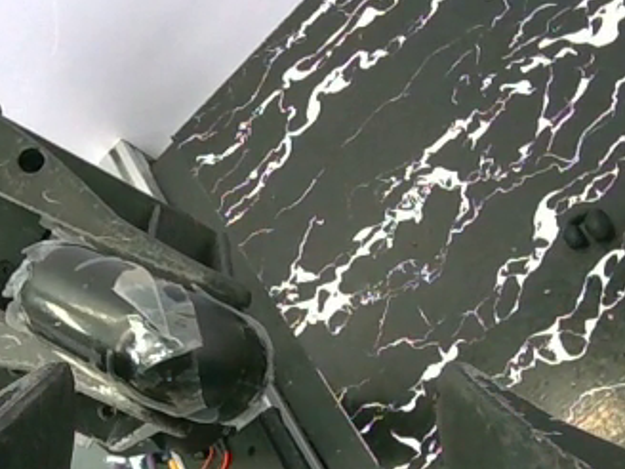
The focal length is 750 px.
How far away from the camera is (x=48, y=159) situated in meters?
0.204

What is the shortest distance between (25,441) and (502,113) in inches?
17.86

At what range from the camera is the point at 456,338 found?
0.472m

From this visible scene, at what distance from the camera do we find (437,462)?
1.465ft

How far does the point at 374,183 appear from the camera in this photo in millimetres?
551

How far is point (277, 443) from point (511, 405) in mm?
405

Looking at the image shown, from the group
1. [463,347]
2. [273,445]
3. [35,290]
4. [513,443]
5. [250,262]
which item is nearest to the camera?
[513,443]

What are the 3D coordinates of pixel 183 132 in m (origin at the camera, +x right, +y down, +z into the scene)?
(-0.119, -0.093, 0.686)

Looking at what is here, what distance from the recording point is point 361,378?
496 mm

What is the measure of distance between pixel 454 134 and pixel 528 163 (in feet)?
0.198

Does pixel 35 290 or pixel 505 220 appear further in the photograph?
pixel 505 220

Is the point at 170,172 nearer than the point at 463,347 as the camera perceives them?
No

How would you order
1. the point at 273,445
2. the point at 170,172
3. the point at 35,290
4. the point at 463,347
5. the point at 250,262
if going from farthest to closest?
the point at 170,172, the point at 250,262, the point at 273,445, the point at 463,347, the point at 35,290

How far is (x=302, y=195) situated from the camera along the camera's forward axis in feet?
1.912

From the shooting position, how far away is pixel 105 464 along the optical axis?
0.578 meters

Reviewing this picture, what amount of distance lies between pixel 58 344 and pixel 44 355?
0.021 metres

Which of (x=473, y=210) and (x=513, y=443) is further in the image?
(x=473, y=210)

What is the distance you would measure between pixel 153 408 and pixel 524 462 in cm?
8.6

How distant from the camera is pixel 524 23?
0.536 meters

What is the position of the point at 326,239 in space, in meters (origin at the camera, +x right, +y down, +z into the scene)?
(0.010, 0.004, 0.554)

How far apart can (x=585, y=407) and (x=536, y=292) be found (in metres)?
0.074

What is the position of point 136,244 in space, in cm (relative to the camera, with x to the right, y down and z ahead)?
(-4.3, 0.3, 18.1)

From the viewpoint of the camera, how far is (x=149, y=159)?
0.747 meters
